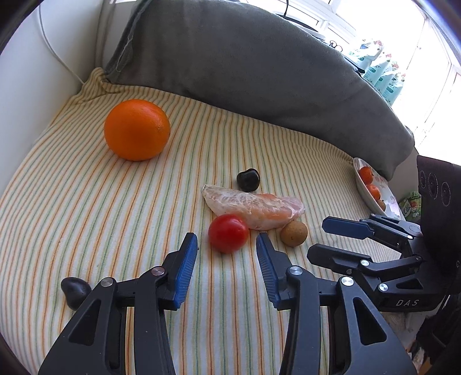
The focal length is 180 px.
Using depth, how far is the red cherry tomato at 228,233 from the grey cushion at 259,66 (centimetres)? 24.6 cm
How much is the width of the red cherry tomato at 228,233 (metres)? 0.032 m
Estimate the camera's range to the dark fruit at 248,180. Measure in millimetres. 180 mm
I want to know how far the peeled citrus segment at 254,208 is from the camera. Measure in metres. 0.146 m
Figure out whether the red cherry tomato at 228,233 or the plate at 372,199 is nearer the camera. The red cherry tomato
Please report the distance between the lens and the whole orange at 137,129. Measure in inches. 5.5 in
